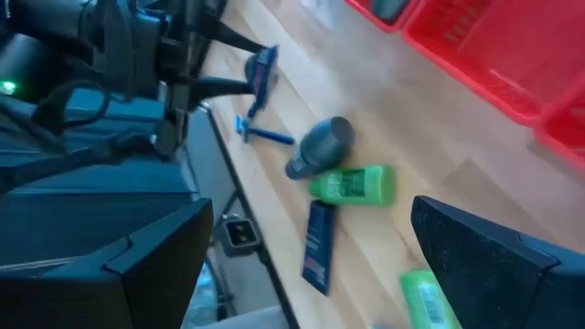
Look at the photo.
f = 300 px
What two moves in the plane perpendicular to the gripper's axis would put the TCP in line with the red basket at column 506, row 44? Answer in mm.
146 millimetres right / 62 millimetres up.
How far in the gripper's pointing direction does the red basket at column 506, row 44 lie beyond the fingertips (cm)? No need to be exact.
13 centimetres.
